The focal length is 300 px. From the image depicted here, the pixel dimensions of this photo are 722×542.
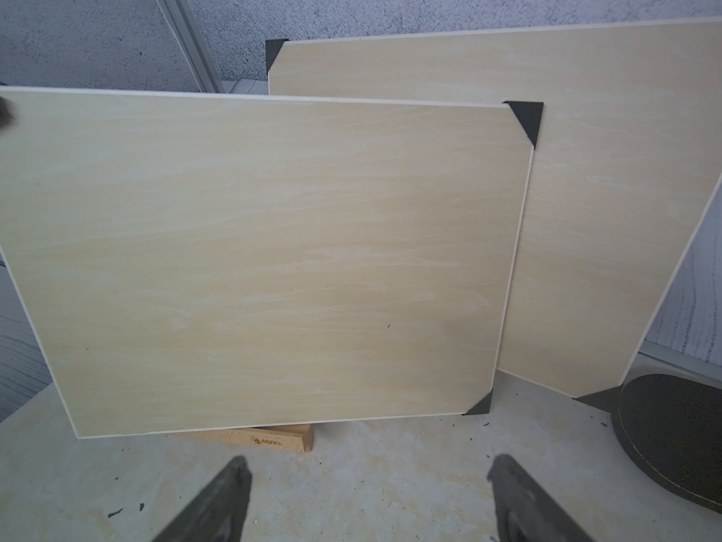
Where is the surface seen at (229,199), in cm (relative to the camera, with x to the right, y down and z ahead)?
(-10.3, -5.2, 24.8)

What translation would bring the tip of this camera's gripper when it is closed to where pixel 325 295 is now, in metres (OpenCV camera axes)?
(-0.036, -0.034, 0.183)

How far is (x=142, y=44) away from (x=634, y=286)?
0.740m

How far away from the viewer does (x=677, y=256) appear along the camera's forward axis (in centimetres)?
21.5

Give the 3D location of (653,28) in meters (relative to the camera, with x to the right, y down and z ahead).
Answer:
(0.190, -0.146, 0.197)

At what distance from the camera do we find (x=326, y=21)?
0.453 metres

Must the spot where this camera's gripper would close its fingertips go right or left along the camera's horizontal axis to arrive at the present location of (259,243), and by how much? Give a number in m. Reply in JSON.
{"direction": "left", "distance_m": 0.089}

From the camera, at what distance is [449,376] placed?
316mm

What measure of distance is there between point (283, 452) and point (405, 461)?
147mm

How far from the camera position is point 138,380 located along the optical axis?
0.294 metres

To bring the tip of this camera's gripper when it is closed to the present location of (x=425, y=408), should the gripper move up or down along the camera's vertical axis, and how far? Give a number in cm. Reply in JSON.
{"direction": "down", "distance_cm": 9.0}

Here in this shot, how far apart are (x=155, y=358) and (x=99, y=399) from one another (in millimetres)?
75

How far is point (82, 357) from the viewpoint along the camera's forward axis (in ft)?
0.924

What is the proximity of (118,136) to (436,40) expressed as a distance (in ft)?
0.846

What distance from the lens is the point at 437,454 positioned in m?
0.327

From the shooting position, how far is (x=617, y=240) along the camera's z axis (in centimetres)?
22.9

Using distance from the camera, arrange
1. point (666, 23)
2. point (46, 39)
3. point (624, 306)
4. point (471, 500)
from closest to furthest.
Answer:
point (666, 23)
point (624, 306)
point (471, 500)
point (46, 39)

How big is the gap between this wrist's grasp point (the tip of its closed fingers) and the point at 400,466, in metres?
0.280

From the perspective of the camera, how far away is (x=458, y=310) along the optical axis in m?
0.283

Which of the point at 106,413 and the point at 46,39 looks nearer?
the point at 106,413

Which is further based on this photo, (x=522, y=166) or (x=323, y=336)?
(x=323, y=336)

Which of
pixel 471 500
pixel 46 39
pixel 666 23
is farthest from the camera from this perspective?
pixel 46 39

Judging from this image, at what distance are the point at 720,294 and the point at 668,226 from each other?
0.681 ft

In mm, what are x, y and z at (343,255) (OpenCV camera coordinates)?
(-15, -11, 264)

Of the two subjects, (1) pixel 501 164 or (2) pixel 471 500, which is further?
(2) pixel 471 500

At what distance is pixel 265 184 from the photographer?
0.808 feet

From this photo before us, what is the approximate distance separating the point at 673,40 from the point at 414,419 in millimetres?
373
